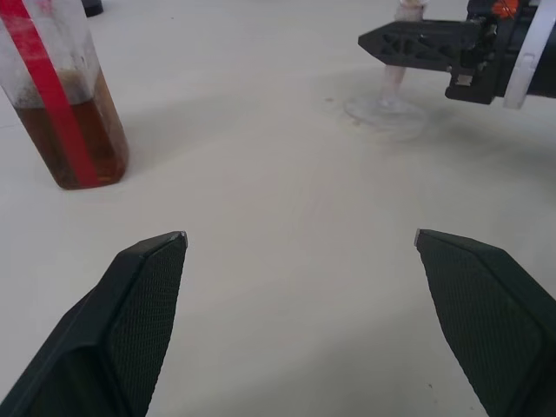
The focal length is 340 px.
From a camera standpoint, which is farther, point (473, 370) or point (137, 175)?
point (137, 175)

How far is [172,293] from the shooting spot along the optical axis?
0.294 feet

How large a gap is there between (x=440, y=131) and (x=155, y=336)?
0.266m

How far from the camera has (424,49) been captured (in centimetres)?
20.8

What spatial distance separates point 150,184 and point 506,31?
0.229 meters

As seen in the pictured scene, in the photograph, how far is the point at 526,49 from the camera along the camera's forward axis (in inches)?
7.20

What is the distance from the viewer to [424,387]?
4.34 inches

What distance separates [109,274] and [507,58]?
0.755ft

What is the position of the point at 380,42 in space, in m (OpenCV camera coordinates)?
(0.067, -0.109, 0.221)

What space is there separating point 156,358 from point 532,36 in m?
0.231

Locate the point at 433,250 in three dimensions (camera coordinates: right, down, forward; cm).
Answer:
(4.3, 1.1, 9.4)

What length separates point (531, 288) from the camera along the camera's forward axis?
0.065m

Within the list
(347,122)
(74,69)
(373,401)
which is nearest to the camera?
(373,401)

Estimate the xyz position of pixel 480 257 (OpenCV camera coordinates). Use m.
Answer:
(0.044, 0.011, 0.075)

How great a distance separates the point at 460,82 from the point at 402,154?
5.9 centimetres

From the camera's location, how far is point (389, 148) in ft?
0.835

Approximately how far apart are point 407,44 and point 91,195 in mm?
220

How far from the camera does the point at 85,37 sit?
18.9cm

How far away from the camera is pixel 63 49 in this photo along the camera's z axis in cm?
16.6

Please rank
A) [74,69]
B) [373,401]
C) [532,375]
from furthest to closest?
[74,69] > [373,401] > [532,375]

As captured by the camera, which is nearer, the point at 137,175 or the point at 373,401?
the point at 373,401

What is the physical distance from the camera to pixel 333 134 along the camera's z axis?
0.873ft

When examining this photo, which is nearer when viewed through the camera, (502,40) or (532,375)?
(532,375)
